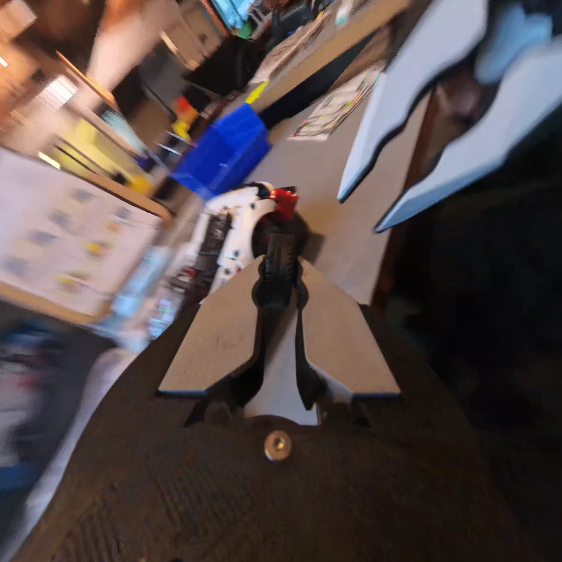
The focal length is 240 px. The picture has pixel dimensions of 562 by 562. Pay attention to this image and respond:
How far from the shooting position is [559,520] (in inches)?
5.67

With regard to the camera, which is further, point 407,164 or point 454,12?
point 407,164

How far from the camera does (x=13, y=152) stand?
1.952 feet

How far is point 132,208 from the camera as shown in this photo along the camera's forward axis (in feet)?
1.985

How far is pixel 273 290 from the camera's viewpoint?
122mm

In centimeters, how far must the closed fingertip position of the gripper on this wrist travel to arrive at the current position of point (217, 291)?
6.1

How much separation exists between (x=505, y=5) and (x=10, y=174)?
2.920ft

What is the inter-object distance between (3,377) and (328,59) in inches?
32.44

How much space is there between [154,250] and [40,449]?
1.767ft

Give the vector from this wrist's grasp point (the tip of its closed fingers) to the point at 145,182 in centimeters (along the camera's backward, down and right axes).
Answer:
(-173.2, -77.0, -108.6)

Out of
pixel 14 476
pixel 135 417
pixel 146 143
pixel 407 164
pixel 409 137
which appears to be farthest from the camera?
pixel 146 143

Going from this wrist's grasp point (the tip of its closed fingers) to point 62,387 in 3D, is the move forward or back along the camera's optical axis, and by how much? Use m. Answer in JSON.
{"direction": "forward", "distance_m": 0.283}

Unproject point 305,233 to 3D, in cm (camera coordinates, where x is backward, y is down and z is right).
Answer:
(-29.3, -6.0, 3.0)

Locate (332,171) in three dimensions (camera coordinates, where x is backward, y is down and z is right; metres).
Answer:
(-0.346, -0.161, 0.075)

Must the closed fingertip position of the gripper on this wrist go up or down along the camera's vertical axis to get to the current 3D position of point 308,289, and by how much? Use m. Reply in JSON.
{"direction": "down", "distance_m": 0.019}

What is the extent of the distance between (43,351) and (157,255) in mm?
373

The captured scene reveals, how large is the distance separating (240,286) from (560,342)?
0.838 ft

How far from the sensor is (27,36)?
4365 mm

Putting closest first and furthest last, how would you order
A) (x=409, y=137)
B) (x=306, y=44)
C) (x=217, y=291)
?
(x=217, y=291)
(x=409, y=137)
(x=306, y=44)

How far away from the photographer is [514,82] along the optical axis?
10.1 centimetres

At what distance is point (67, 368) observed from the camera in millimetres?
437

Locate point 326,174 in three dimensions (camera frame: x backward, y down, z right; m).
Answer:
(-0.352, -0.160, 0.068)

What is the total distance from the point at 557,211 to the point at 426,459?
0.934ft

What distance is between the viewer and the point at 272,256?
122mm

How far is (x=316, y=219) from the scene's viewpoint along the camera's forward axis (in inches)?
12.10

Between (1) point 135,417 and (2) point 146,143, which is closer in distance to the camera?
(1) point 135,417
